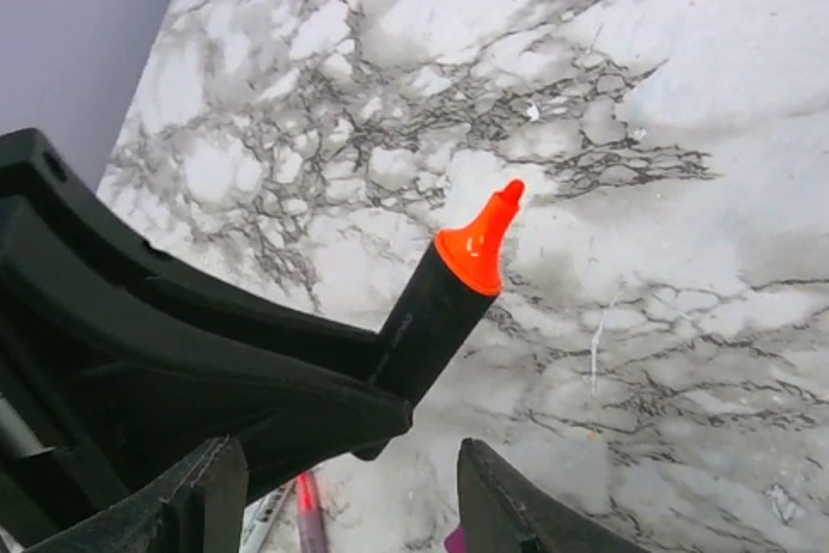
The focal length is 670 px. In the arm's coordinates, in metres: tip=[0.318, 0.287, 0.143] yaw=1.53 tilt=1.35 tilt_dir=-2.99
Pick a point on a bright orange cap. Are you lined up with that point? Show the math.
Bright orange cap: pixel (468, 250)
Spot straight below the gripper: (594, 529)
Offset right in the picture ≈ 0.022 m (measured in the arm's xy plane; from this camera angle, the point appears left of the landing spot)
Offset up in the picture ≈ 0.057 m
Picture right, in the arm's axes = (cos(yaw), sin(yaw)) = (cos(1.53), sin(1.53)) = (0.041, 0.999)
Picture up, in the arm's axes = (-sin(yaw), cos(yaw)) = (-0.999, 0.041)
Move = offset right × picture right + offset up × picture up = 0.022 × (0.041, 0.999) + 0.057 × (-0.999, 0.041) = (-0.056, 0.024) m
Goal = tip + move = (0.318, 0.287) + (-0.056, 0.024) = (0.262, 0.311) m
Distance to move = √((-0.056)² + 0.024²) = 0.061 m
Lined up (within 0.02 m)? 0.061 ≥ 0.02, so no
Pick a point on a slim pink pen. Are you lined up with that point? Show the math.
Slim pink pen: pixel (309, 514)
Spot straight below the gripper: (594, 529)
Offset right in the picture ≈ -0.140 m
Offset up in the picture ≈ 0.024 m
Picture right, in the arm's axes = (cos(yaw), sin(yaw)) = (cos(1.53), sin(1.53)) = (0.041, 0.999)
Picture up, in the arm's axes = (-sin(yaw), cos(yaw)) = (-0.999, 0.041)
Move = offset right × picture right + offset up × picture up = -0.140 × (0.041, 0.999) + 0.024 × (-0.999, 0.041) = (-0.030, -0.139) m
Goal = tip + move = (0.318, 0.287) + (-0.030, -0.139) = (0.288, 0.148) m
Distance to move = √((-0.030)² + (-0.139)²) = 0.142 m
Lined up (within 0.02 m)? 0.142 ≥ 0.02, so no
